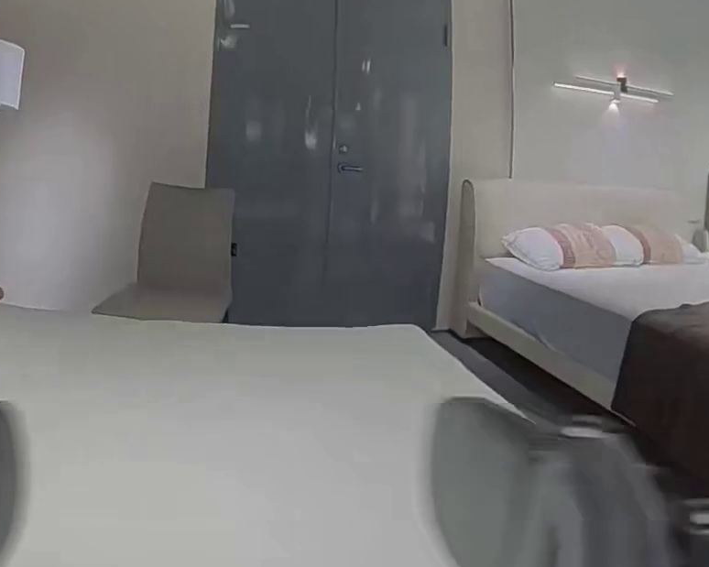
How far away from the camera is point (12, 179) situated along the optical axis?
2.417 m

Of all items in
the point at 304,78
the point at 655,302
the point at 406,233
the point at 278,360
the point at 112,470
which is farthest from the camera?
the point at 406,233

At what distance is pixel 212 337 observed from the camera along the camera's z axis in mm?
1250

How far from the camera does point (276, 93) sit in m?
2.772

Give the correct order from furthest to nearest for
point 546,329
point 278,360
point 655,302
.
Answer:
1. point 546,329
2. point 655,302
3. point 278,360

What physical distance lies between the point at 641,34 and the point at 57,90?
13.379ft

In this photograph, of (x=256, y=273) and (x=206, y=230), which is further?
(x=256, y=273)

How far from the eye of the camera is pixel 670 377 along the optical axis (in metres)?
1.546

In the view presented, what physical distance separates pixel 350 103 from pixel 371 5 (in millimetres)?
619

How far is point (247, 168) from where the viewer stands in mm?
2816

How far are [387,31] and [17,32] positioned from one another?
2.225m

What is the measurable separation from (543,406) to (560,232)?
1.094 meters

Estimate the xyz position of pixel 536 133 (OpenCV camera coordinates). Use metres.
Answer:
(1.213, -0.912, 3.208)

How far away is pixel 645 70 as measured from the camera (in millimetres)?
3378

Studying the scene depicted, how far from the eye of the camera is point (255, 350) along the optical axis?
120.6 centimetres

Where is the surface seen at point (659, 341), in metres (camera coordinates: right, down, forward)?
(1.039, 0.237, 1.617)

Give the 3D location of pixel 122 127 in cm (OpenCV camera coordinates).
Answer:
(-126.8, -83.7, 256.1)

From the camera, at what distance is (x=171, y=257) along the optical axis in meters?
1.957

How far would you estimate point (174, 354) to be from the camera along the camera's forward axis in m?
1.100

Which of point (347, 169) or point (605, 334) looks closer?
point (605, 334)

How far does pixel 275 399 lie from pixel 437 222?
7.866ft

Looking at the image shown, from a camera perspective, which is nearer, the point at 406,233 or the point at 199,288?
the point at 199,288

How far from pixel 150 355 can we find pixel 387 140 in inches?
89.24
